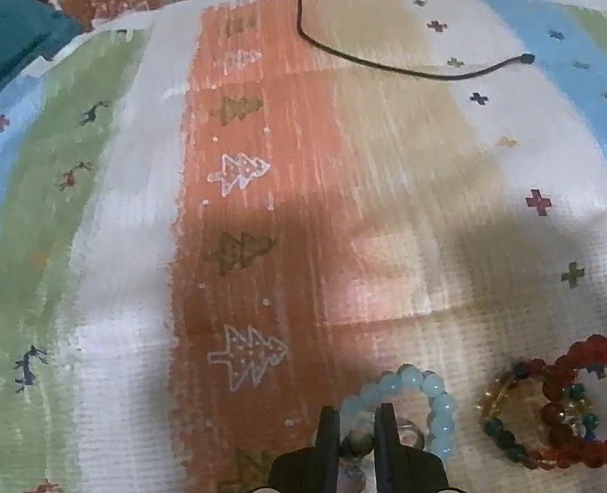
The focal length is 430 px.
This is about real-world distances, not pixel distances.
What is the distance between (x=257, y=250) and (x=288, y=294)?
1.37 inches

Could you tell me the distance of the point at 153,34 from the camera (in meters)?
0.415

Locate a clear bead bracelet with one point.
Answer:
[353, 479]

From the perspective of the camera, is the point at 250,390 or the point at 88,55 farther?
the point at 88,55

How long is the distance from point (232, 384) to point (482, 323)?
0.442ft

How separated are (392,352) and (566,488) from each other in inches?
4.63

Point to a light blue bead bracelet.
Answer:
(435, 401)

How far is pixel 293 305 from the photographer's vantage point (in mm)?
225

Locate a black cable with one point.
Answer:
[413, 72]

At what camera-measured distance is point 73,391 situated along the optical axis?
0.680 feet

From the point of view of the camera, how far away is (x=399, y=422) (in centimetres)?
18.7

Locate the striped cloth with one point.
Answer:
(105, 247)

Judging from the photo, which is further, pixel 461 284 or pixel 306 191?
pixel 306 191

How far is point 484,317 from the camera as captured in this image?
0.692ft

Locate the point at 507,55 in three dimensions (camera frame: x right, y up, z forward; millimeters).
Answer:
(183, 188, 340)

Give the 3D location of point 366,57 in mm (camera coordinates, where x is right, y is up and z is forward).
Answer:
(50, 166, 344)

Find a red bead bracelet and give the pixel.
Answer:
[601,407]

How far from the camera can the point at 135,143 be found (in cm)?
31.5

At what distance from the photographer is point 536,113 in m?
0.294

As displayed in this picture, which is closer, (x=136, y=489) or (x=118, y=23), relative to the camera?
(x=136, y=489)

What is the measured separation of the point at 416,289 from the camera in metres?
0.224

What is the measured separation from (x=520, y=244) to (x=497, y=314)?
0.049 metres
